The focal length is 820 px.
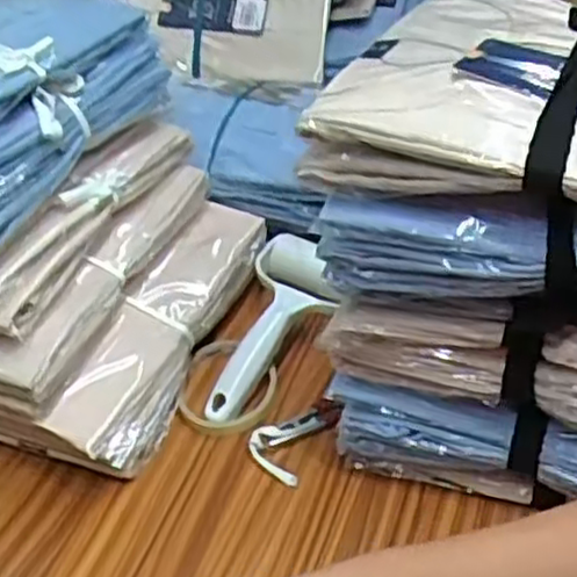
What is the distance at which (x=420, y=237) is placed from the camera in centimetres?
44.1

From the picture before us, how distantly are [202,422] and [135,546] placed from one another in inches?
3.98

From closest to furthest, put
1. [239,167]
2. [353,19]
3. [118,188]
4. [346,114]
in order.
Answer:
[346,114], [118,188], [239,167], [353,19]

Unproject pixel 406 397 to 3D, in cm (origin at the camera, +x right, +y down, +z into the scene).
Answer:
(7.8, 7.2, 54.2)

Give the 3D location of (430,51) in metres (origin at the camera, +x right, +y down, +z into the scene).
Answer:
(0.082, -0.137, 0.470)

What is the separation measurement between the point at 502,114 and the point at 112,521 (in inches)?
15.58

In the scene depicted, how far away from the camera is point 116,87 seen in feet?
2.045

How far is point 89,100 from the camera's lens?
0.601m

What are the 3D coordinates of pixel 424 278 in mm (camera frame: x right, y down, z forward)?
(77, -6, 460)

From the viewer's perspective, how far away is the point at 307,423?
2.080 feet

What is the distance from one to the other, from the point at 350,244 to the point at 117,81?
0.872 feet

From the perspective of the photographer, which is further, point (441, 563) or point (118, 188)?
point (118, 188)

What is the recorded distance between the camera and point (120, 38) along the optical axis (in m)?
0.632

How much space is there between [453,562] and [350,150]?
0.706 ft

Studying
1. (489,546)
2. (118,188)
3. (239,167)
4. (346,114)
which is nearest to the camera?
(489,546)

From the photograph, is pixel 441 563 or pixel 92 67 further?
pixel 92 67

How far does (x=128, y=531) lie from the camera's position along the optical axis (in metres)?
0.596

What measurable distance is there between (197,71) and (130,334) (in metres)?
0.350

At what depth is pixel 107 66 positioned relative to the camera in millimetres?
616

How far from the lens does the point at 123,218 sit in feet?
2.163

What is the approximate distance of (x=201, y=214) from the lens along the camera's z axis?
0.724 m

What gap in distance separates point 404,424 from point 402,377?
3.9 cm
